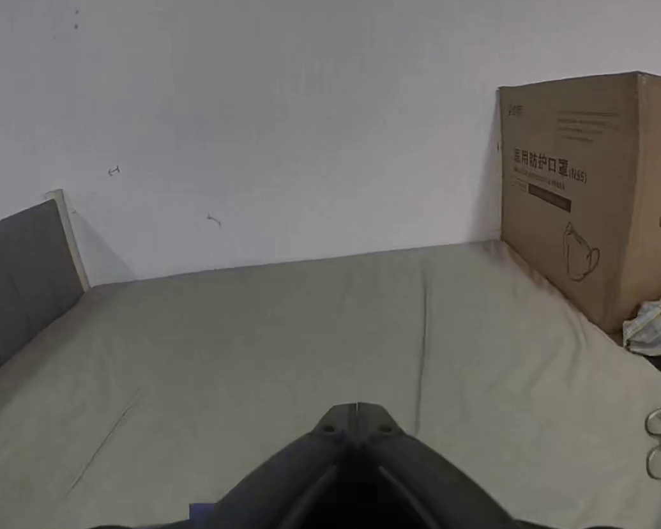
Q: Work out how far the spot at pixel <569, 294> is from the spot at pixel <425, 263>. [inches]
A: Roughly 16.0 in
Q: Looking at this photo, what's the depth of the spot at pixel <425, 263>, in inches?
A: Roughly 39.3 in
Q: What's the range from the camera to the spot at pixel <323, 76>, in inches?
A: Roughly 37.5 in
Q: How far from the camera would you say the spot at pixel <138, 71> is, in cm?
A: Roughly 93.8 cm
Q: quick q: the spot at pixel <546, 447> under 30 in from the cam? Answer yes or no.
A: Yes
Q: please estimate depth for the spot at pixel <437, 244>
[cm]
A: Roughly 113.3 cm
